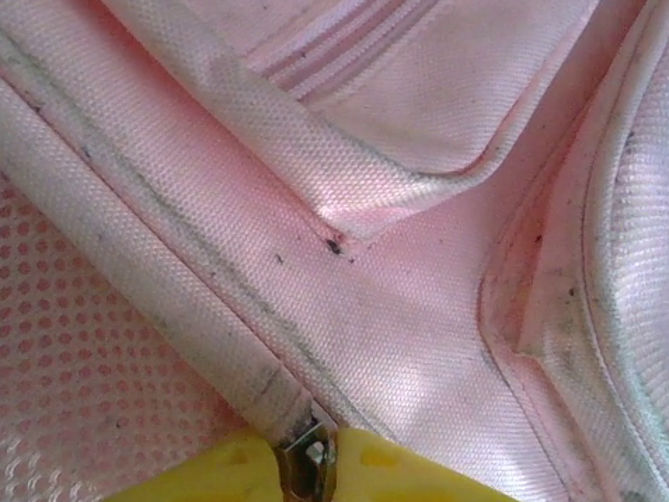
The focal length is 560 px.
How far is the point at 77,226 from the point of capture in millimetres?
91

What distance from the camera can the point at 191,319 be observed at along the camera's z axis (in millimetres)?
94

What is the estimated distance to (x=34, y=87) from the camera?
91 mm

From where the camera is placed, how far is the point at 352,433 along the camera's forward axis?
90mm

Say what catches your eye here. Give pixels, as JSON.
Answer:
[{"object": "mesh pocket", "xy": [0, 355]}]

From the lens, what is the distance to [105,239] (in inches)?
3.66

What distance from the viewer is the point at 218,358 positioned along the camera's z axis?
0.095 m

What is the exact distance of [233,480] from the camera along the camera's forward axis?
0.073 meters
